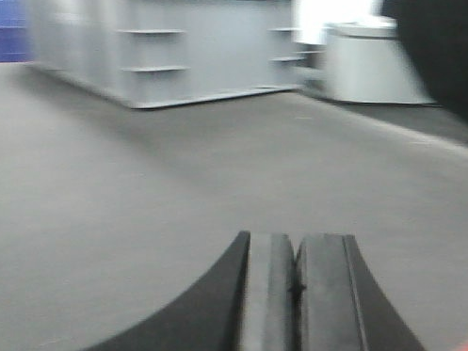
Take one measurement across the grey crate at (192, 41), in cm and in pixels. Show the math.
Actual size ≈ 57.6 cm
Opposite edges: (31, 35), (296, 46)
Size in the image = √((296 - 31)² + (46 - 35)²) = 265 px
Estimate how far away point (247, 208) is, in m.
0.482
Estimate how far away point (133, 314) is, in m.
0.318
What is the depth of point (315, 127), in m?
0.783
